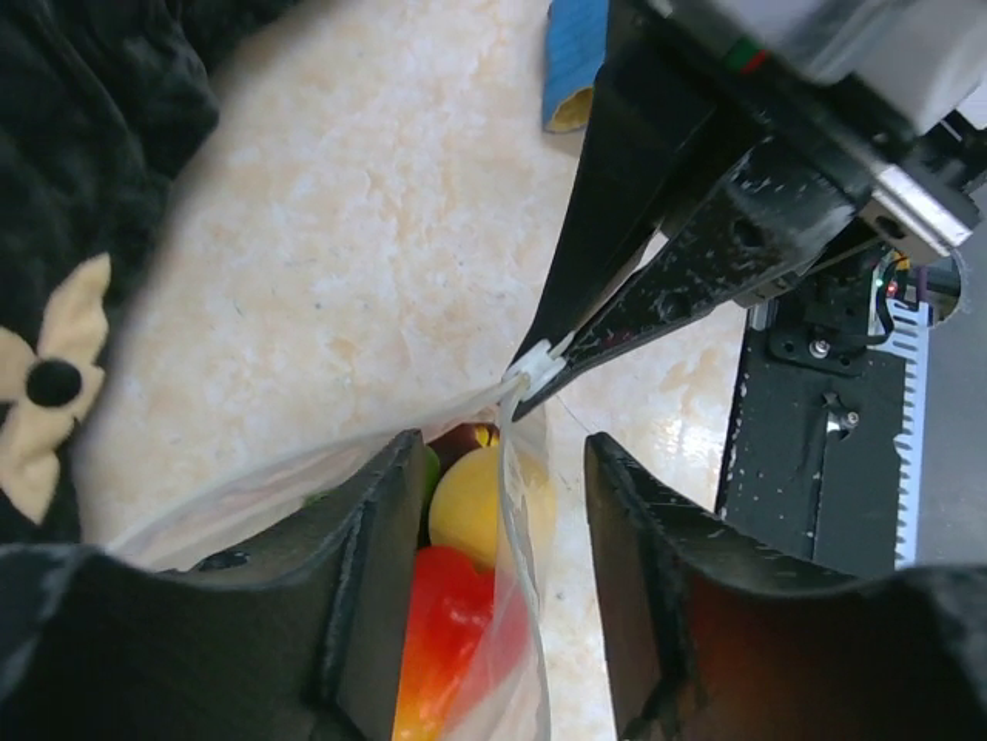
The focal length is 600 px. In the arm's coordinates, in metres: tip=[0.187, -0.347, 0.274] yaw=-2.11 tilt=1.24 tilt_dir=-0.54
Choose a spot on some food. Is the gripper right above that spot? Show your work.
Food: at (451, 613)
Where the gripper would land: (516, 544)
Error right in the picture ≈ -0.024 m
Error up in the picture ≈ -0.039 m
Picture right, in the arm's axes = (cos(yaw), sin(yaw)) = (cos(-2.11), sin(-2.11)) = (-0.513, -0.858)
Picture up, in the arm's axes = (-sin(yaw), cos(yaw)) = (0.858, -0.513)
Move = error right × picture right + error up × picture up = -0.024 × (-0.513, -0.858) + (-0.039) × (0.858, -0.513) = (-0.021, 0.041) m
Goal = tip + move = (0.187, -0.347) + (-0.021, 0.041) = (0.166, -0.306) m
Length of the move = √((-0.021)² + 0.041²) = 0.046 m
Lined up (within 0.02 m)? 0.046 ≥ 0.02, so no
